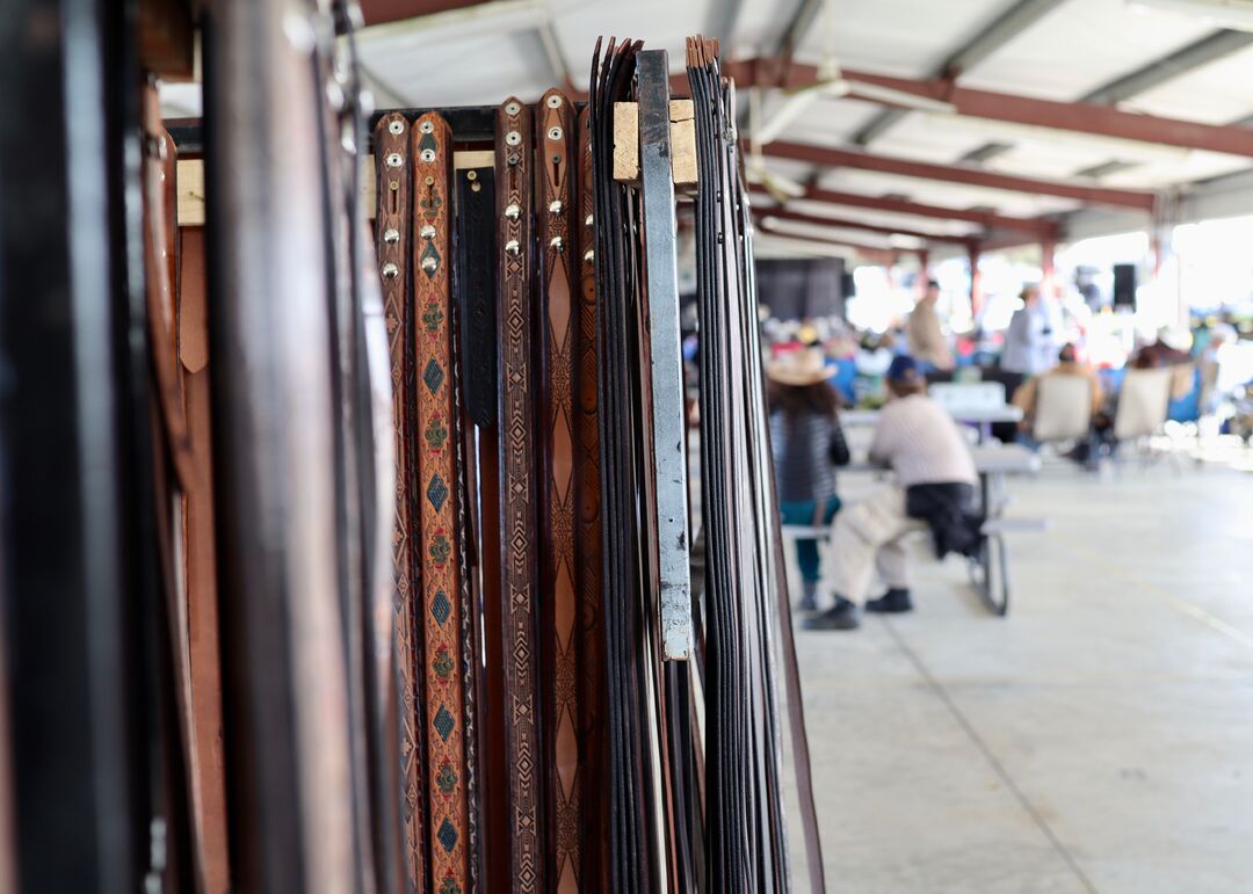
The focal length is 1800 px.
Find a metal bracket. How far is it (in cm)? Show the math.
Location: (664, 350)
Opposite edges: (649, 50), (679, 656)
Apparent size = sqrt((679 - 649)^2 + (656 - 50)^2) = 607 px
Real size: about 54.9 cm
Distance = focal length * real size / apparent size = 1800 * 54.9 / 607 = 162.8 cm
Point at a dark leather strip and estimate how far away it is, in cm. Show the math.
Location: (585, 527)
Opposite edges: (585, 107), (592, 889)
Apparent size = sqrt((592 - 585)^2 + (889 - 107)^2) = 782 px
Real size: about 77.5 cm
Distance = focal length * real size / apparent size = 1800 * 77.5 / 782 = 178.4 cm
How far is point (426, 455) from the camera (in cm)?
178.5
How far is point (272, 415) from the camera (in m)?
1.02
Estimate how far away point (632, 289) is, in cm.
169.7
